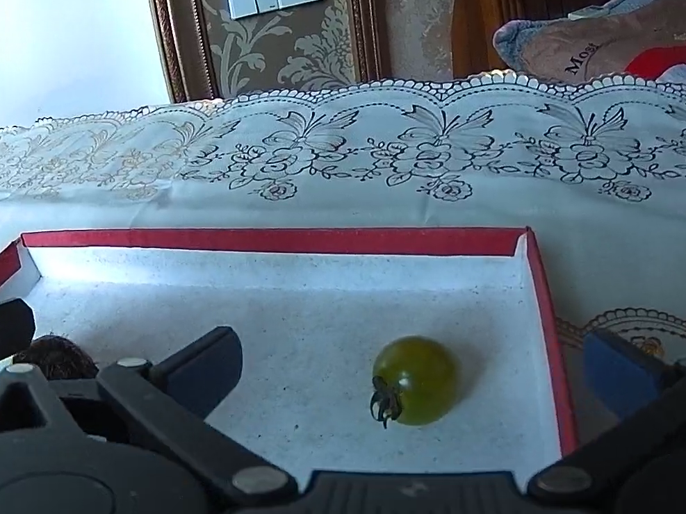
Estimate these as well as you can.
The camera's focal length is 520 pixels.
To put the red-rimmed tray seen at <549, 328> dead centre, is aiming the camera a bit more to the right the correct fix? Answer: Yes.
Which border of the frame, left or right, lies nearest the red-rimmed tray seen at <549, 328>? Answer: Right.
